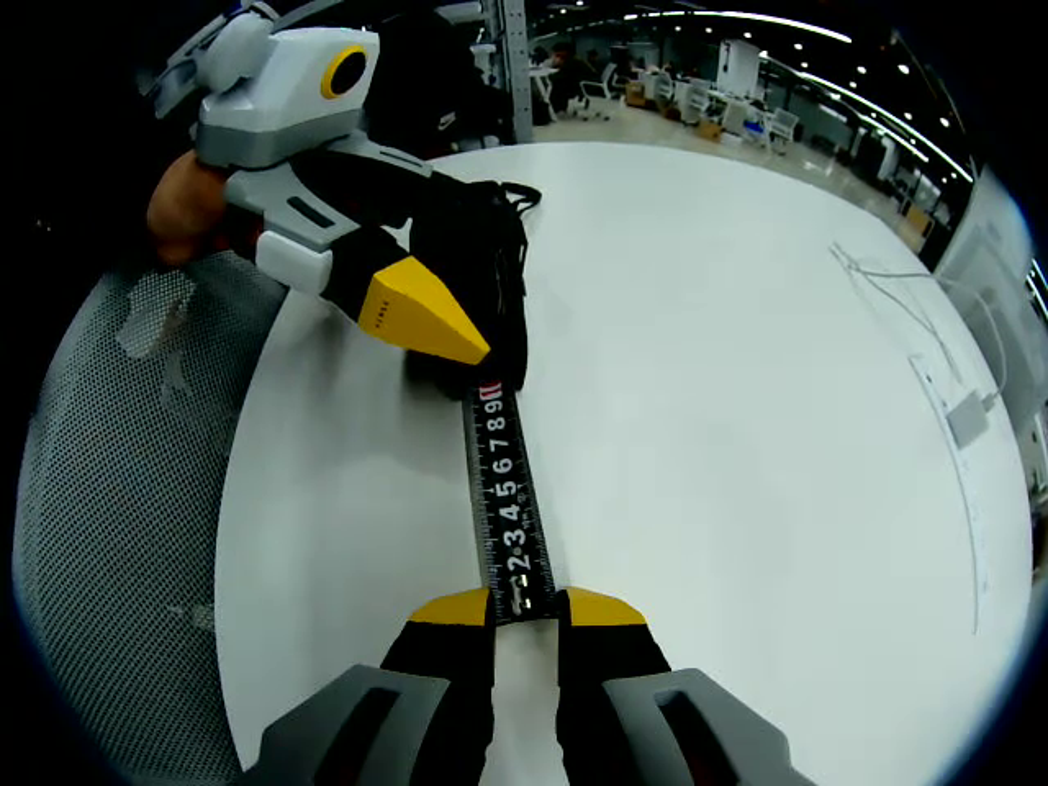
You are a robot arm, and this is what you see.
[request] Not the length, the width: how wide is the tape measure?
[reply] About 2 centimetres.
